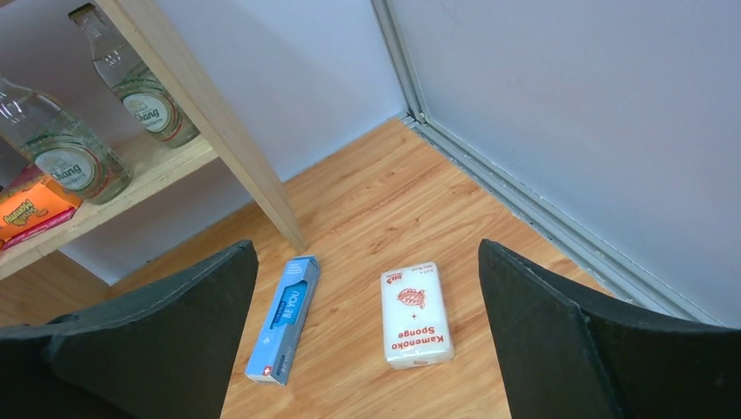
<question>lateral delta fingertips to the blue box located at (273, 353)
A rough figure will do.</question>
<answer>Left by 10 centimetres</answer>
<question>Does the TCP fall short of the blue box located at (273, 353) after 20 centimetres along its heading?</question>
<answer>No</answer>
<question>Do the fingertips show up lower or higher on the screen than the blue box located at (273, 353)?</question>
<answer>Higher</answer>
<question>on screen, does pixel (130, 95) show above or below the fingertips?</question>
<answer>Above</answer>
